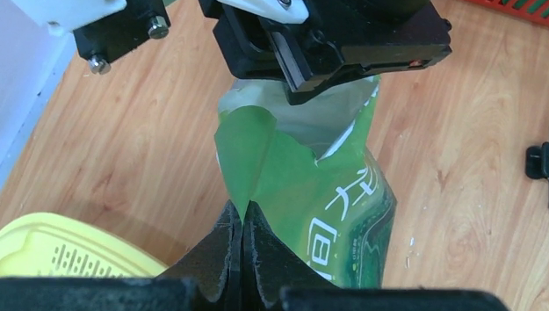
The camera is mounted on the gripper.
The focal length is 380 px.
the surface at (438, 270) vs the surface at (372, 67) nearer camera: The surface at (372, 67).
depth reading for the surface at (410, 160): 42.9 centimeters.
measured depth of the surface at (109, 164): 46.4 centimeters.
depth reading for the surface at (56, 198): 45.9 centimeters.
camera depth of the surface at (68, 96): 49.8 centimeters.
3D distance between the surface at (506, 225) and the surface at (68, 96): 54.6 centimeters.
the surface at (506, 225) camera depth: 40.0 centimeters.
